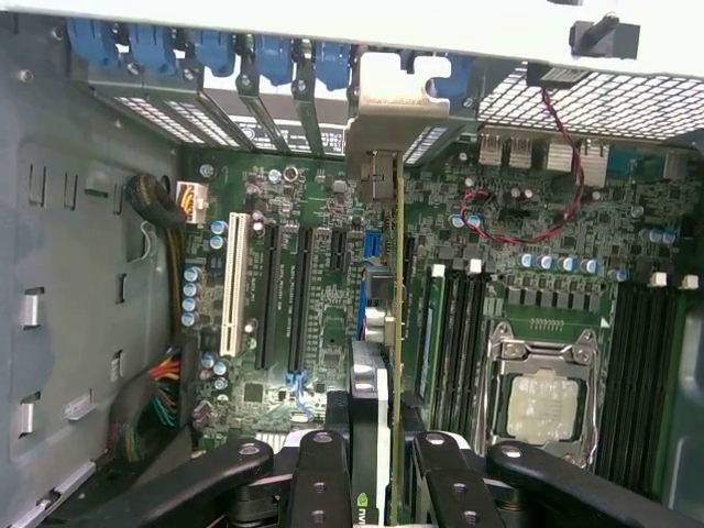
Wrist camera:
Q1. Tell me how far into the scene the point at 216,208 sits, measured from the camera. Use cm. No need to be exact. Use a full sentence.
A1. Relative to the camera, the point at 216,208 sits at a depth of 27 centimetres.

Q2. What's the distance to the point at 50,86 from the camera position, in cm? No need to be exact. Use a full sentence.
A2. The depth of the point at 50,86 is 15 centimetres.

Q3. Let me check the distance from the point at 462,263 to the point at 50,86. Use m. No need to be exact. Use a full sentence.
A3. A string stretched from the point at 462,263 to the point at 50,86 would measure 0.21 metres.

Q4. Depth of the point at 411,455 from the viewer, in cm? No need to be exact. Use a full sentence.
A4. Seen from the camera, the point at 411,455 lies at a depth of 11 centimetres.

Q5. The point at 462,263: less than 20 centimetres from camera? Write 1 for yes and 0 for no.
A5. 0

